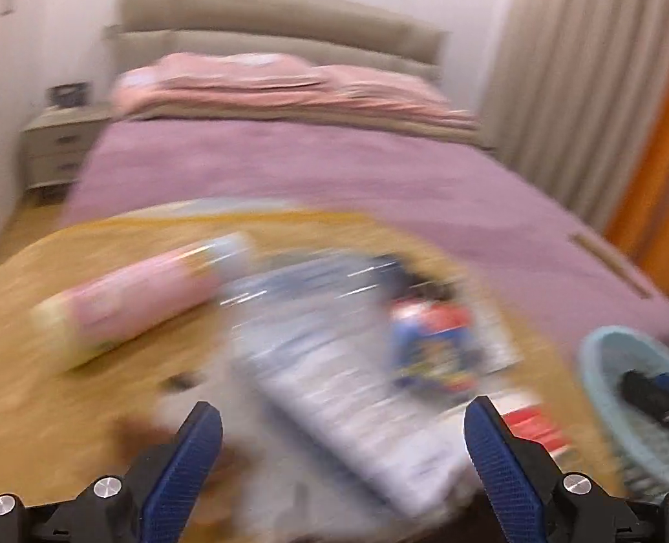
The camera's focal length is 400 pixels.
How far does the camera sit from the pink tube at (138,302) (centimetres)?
24.6 centimetres

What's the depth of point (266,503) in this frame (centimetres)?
18.8 centimetres

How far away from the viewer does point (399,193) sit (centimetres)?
110.1 centimetres

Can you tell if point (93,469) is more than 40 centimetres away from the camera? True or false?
False

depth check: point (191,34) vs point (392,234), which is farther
Point (191,34)

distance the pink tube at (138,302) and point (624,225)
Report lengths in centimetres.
216.4 centimetres

